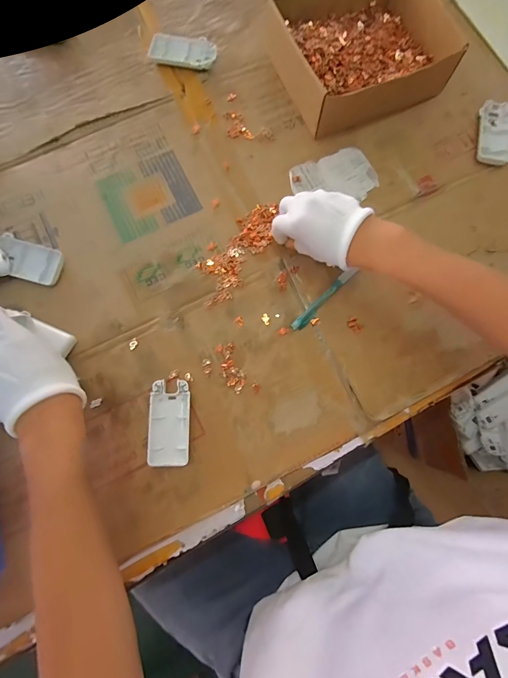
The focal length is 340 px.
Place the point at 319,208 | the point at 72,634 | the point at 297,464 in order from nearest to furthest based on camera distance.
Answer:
1. the point at 72,634
2. the point at 319,208
3. the point at 297,464

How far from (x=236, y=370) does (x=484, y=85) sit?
55.5cm

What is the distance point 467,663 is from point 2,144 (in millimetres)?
723

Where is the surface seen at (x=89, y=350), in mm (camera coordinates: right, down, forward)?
(-197, 14, 407)

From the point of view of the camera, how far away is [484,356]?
0.431m

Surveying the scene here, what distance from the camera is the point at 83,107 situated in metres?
0.482

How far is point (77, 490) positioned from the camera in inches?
11.69

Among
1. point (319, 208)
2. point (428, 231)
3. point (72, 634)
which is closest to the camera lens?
point (72, 634)

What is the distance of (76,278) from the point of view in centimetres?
42.6

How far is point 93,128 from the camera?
47.0cm

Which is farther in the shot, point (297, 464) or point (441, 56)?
point (441, 56)

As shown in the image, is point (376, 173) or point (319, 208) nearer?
point (319, 208)

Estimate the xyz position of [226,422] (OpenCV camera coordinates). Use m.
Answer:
(-0.033, 0.098, 0.401)

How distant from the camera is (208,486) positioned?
390 millimetres

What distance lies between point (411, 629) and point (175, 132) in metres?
0.600

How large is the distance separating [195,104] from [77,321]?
0.343m

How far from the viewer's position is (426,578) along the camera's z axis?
11.73 inches

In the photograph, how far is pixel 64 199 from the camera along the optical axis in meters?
0.449

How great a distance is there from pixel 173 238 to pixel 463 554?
0.451 meters

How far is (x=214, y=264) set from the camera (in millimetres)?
433

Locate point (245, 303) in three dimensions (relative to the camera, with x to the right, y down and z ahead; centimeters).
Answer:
(-1.0, -4.4, 42.7)

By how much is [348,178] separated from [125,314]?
0.348 meters

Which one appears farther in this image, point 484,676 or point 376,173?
point 376,173
